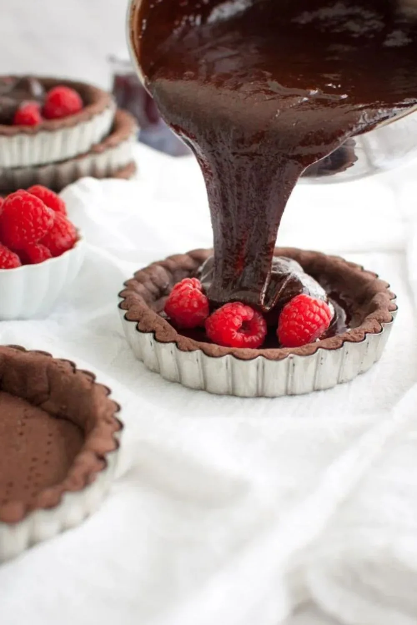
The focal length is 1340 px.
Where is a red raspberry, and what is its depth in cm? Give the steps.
Location: (237, 326)
Endpoints: (206, 323), (267, 330)
Apparent span = √((267 - 206)² + (330 - 323)²) = 61 px
Real span ≈ 2.2 cm
Depth = focal length × real span / apparent span = 1340 × 2.2 / 61 = 48.3 cm
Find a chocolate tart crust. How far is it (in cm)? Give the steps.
Location: (316, 264)
Endpoints: (119, 303), (393, 300)
Apparent span = √((393 - 119)² + (303 - 300)²) = 274 px
Real span ≈ 10.6 cm
Depth = focal length × real span / apparent span = 1340 × 10.6 / 274 = 51.8 cm
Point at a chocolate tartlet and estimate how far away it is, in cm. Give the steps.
Location: (265, 361)
Endpoints: (127, 332), (388, 331)
Apparent span = √((388 - 127)² + (332 - 331)²) = 261 px
Real span ≈ 9.3 cm
Depth = focal length × real span / apparent span = 1340 × 9.3 / 261 = 47.7 cm
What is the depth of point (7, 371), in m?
0.451
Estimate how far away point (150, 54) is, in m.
0.496
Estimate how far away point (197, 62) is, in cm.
48.7
